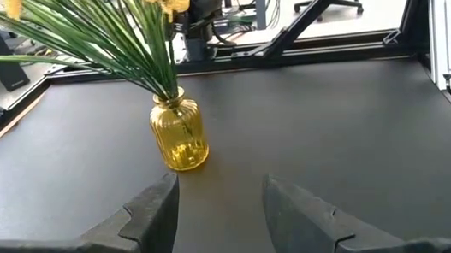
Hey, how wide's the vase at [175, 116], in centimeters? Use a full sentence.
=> The real width of the vase at [175, 116] is roughly 5.6 centimeters.
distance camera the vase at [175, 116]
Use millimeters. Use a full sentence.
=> Seen from the camera, the vase at [175, 116] lies at a depth of 306 millimeters.
